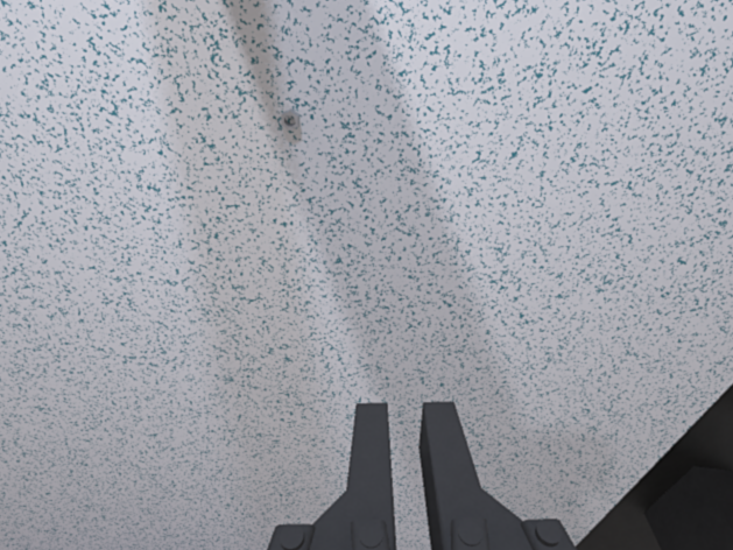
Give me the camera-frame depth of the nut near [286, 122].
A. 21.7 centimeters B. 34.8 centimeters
B.
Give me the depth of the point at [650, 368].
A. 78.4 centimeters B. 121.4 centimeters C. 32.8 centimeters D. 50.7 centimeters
D.
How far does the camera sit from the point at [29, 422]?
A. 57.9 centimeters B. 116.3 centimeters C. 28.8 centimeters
A.
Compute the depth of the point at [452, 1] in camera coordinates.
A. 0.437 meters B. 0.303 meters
B.
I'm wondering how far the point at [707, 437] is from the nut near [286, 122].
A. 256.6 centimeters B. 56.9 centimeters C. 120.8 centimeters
A.
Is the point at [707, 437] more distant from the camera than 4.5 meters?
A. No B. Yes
A.
